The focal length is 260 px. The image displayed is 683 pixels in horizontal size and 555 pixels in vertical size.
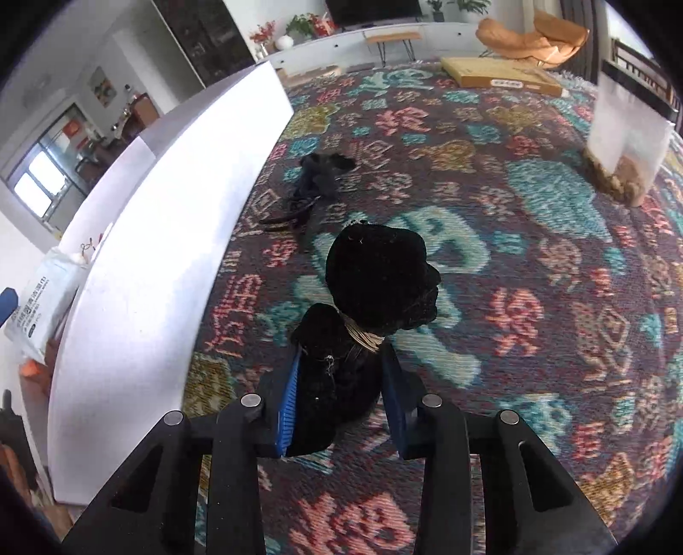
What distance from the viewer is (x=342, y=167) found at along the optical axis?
0.197m

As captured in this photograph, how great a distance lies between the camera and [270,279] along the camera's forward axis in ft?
0.594

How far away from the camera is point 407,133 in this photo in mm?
228

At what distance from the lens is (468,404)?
10.8 centimetres

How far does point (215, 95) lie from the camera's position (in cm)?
29.8

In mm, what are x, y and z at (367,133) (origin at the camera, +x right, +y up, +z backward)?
(31, 156, -244)

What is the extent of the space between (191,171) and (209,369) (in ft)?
0.504

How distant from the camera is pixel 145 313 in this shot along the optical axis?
13.9cm

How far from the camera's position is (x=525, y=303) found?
121 mm

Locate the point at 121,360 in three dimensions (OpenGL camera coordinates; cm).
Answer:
(-13.3, -4.8, -11.5)

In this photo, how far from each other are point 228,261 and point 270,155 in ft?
0.502

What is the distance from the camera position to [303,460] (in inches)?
4.52

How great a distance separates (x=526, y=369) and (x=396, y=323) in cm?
8.0

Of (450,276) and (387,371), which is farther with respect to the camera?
(450,276)

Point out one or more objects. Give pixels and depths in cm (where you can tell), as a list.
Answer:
- patterned carpet (534,256): 13.2 cm
- cord (320,175)
- black velvet pouch (380,273): 10.1 cm

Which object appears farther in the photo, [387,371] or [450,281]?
[450,281]

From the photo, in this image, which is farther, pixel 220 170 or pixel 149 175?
pixel 220 170

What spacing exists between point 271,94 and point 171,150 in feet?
0.672
